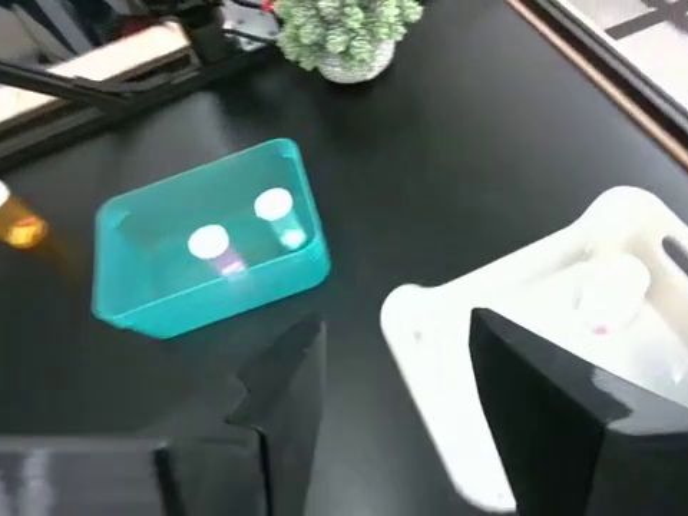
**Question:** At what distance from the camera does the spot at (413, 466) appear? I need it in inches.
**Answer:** I'd estimate 12.3 inches.

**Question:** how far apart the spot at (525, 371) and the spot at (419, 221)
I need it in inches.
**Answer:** approx 13.7 inches

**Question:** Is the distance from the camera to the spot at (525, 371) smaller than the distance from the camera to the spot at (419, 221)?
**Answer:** yes

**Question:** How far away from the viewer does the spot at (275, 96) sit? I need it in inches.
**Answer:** Estimated at 21.9 inches.

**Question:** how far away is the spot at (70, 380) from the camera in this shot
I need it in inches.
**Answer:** The depth is 16.5 inches.

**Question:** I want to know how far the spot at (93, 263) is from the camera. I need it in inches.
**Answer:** Roughly 19.1 inches.

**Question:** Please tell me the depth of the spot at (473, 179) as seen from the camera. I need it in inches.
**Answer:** Roughly 16.8 inches.

